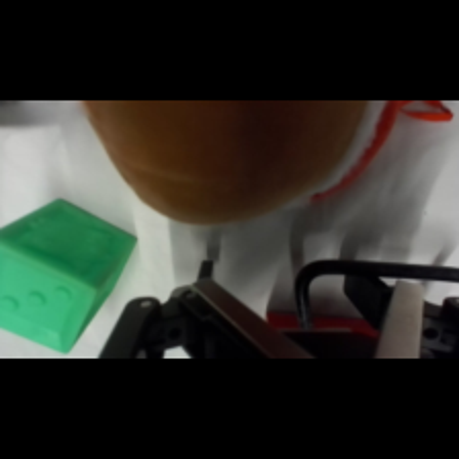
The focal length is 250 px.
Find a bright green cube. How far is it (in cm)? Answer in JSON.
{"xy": [60, 263], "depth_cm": 12.2}
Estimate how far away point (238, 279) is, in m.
0.175
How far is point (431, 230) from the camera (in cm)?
15.3
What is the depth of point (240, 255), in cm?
16.7
